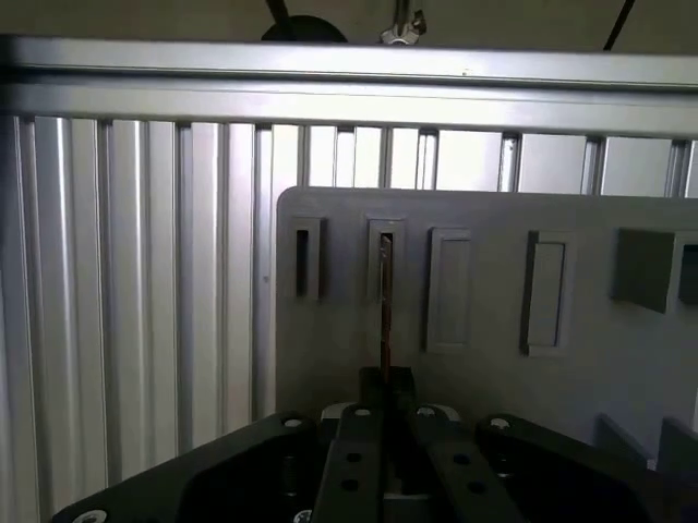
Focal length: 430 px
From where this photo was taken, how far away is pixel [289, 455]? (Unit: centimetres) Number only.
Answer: 10.6
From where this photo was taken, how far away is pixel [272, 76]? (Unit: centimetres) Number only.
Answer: 20.4
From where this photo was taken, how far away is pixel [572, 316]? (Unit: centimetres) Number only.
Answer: 20.4
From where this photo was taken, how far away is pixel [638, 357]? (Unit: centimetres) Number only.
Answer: 20.6
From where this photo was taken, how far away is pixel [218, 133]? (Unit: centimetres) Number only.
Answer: 20.8
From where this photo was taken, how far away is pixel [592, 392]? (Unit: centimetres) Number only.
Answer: 20.9
